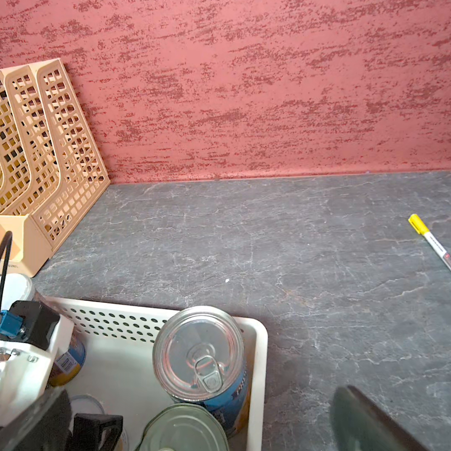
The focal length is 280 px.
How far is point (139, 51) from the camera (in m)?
0.562
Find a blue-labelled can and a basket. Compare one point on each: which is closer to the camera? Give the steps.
Blue-labelled can: pixel (199, 355), depth ≈ 25.8 cm
Basket: pixel (118, 330), depth ≈ 38.0 cm
Compare the depths: 25.8 < 38.0
Closer to the camera: blue-labelled can
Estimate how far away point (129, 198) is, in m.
0.687
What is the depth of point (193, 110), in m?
0.614
